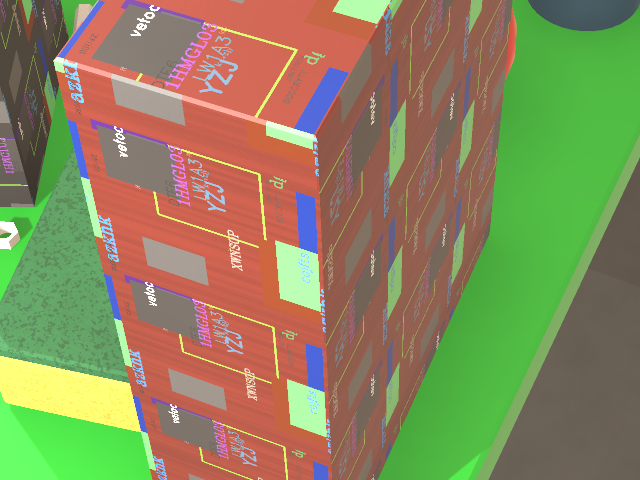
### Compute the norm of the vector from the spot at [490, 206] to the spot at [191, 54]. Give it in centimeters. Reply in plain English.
About 24 centimeters, straight-line.

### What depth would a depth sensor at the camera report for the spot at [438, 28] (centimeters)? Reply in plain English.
41 centimeters.

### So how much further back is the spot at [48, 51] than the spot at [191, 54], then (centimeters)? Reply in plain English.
It's 27 centimeters farther away.

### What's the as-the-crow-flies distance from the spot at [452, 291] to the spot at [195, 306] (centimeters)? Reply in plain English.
The distance is about 16 centimeters.

